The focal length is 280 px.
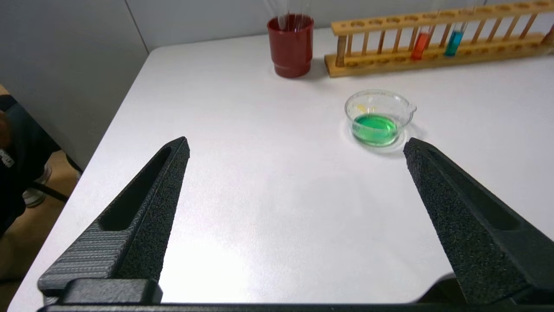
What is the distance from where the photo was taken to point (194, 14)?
0.64m

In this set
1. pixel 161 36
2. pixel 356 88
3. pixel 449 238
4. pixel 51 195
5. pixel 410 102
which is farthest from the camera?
pixel 51 195

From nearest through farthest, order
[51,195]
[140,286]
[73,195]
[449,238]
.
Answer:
[140,286], [449,238], [73,195], [51,195]

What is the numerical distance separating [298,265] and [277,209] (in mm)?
71

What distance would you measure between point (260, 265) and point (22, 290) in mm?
248

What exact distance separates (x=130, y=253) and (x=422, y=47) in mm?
552

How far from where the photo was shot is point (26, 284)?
0.953ft

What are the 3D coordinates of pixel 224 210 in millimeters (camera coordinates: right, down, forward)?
(-59, 68, 333)

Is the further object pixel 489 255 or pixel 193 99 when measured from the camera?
pixel 193 99

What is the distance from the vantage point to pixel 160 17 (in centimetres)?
63.8

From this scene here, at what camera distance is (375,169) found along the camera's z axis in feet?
1.16

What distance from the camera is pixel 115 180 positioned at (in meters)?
0.39

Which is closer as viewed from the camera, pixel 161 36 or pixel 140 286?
pixel 140 286

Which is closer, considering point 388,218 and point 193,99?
point 388,218

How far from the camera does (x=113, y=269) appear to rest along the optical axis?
67mm

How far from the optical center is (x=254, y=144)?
0.41m

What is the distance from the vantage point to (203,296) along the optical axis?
26.6cm

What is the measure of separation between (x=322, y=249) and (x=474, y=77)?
0.40 m

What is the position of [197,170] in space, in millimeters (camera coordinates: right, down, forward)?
(-106, 23, 383)

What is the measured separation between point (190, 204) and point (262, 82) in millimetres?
268

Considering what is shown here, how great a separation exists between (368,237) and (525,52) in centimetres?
47.3

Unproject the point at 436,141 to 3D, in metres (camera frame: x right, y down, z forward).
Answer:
(0.218, -0.017, 0.374)

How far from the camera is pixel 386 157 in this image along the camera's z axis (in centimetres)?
36.5
